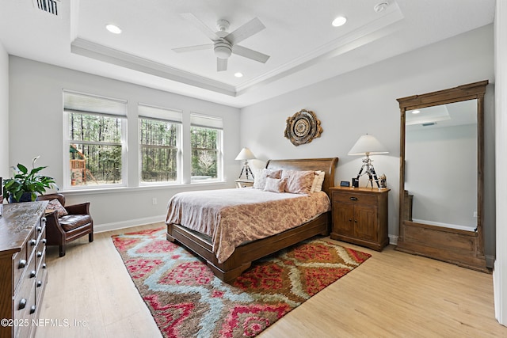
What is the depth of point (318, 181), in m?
3.91
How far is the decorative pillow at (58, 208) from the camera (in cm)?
311.8
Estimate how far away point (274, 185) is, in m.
3.91
